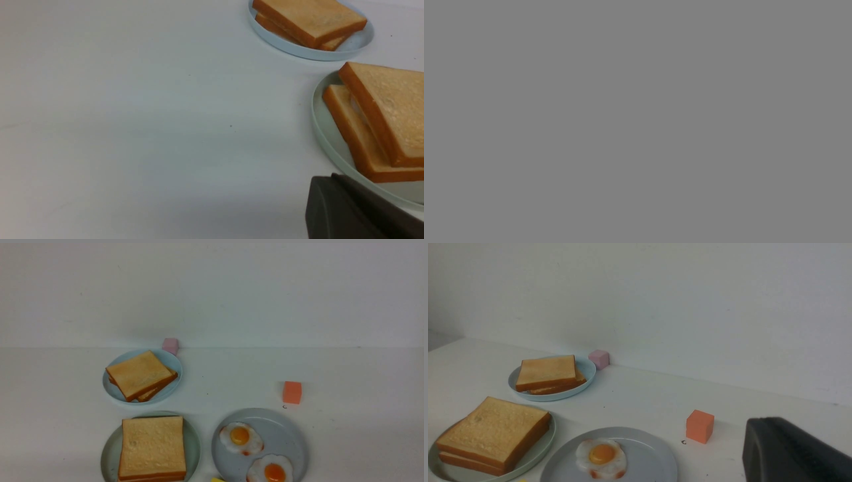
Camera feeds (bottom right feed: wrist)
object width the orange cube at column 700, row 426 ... 1.8 inches
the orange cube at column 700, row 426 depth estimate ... 18.9 inches
